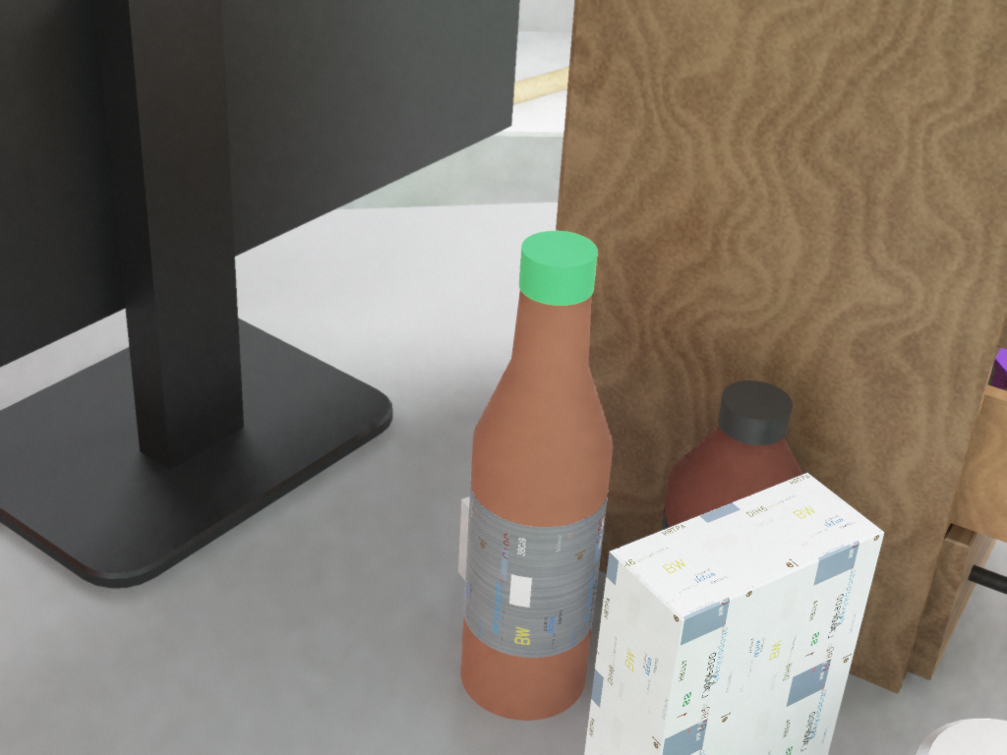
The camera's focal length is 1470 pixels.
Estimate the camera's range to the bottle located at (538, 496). roughly 0.607 metres
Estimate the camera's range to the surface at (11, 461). roughly 0.804 metres
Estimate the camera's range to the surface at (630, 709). roughly 0.517 metres
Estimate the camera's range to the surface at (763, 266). roughly 0.636 metres
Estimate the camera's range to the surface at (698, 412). roughly 0.689 metres
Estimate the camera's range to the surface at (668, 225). roughly 0.651 metres
